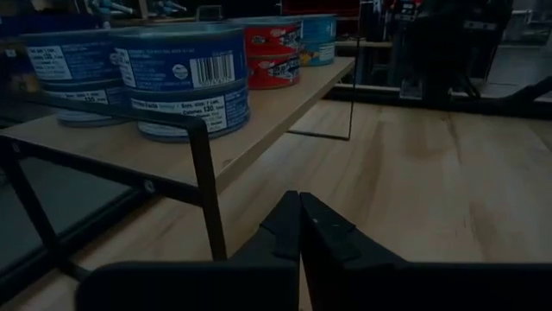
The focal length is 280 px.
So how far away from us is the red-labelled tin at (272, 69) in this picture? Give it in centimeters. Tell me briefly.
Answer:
That's 28.0 cm.
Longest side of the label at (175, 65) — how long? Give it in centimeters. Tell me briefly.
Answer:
I make the label at (175, 65) about 7.5 cm.
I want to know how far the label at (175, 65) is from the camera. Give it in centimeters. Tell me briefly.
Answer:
15.7 cm or so.
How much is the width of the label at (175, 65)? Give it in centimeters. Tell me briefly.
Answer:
It measures about 2.7 cm.
